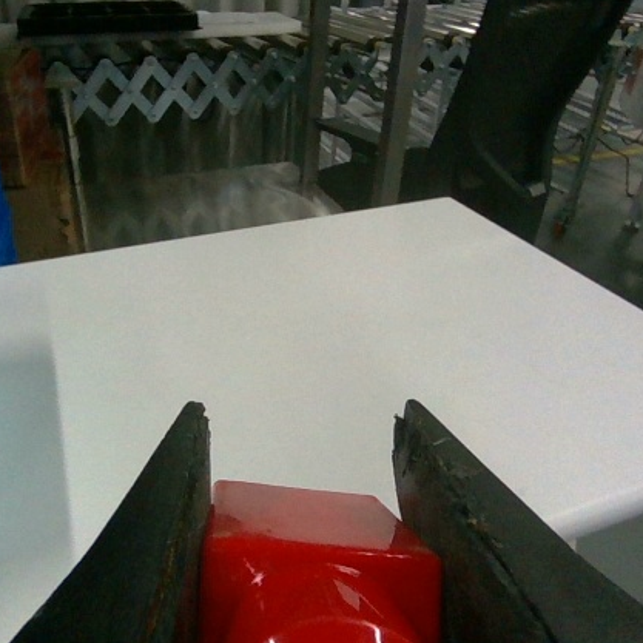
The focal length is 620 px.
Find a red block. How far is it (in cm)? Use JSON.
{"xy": [315, 575], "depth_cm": 7.3}
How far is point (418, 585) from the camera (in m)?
0.077
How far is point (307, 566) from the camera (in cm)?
7.4
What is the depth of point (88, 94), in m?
1.532
